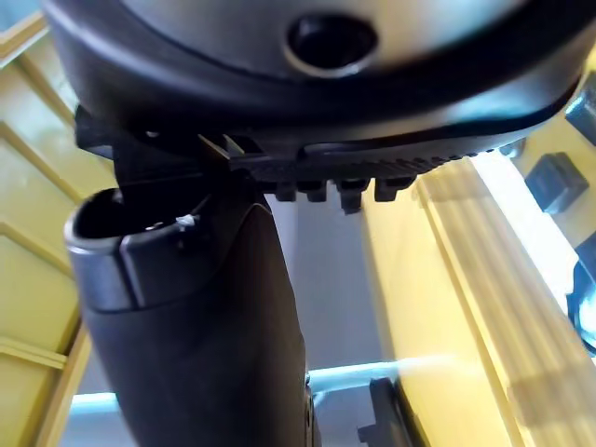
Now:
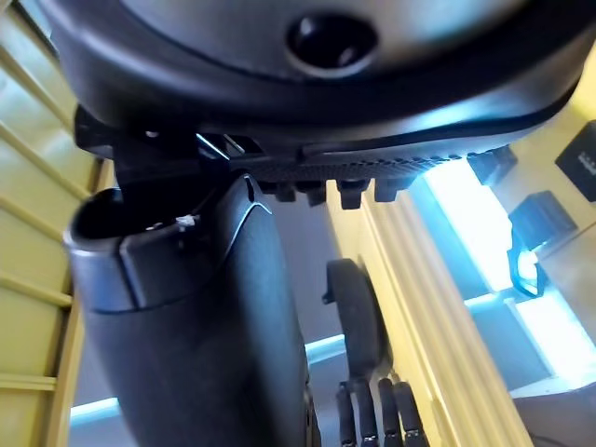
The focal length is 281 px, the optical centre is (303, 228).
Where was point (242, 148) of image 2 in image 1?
on the gripper
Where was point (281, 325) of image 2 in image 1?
on the gripper
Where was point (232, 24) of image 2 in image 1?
on the gripper
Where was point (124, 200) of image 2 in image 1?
on the gripper
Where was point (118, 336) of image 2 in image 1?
on the gripper
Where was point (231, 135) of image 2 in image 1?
on the gripper
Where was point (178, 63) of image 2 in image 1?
on the gripper
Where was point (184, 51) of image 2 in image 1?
on the gripper
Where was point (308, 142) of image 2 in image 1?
on the gripper
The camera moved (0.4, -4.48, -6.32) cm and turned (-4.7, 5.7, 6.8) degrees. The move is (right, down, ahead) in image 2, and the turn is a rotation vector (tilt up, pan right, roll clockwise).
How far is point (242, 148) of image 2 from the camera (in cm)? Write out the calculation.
In image 1: it moves with the camera, so can't triangulate
Estimated depth ~ 6.9 cm
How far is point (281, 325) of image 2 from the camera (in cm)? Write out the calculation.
In image 1: it moves with the camera, so can't triangulate
Estimated depth ~ 7.5 cm
